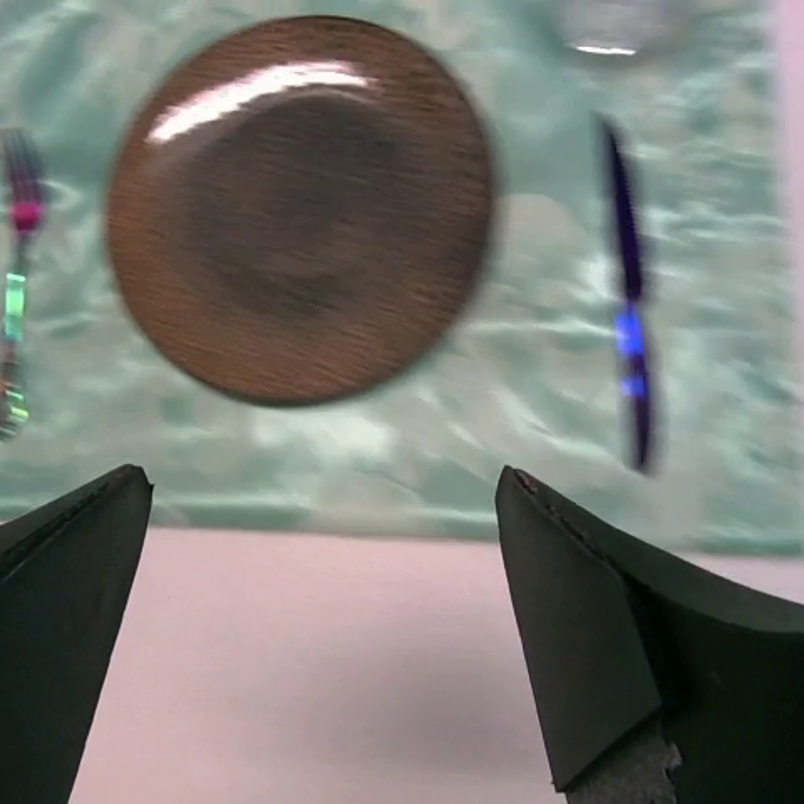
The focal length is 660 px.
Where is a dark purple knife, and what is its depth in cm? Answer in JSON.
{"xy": [633, 344], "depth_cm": 37.4}
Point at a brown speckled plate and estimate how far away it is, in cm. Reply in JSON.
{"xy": [302, 200], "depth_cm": 40.9}
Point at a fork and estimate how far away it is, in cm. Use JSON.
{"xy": [7, 411], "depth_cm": 42.6}
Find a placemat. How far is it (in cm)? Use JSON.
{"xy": [402, 459], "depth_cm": 38.4}
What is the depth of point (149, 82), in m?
0.44
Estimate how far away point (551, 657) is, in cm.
11.3
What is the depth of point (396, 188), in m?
0.40
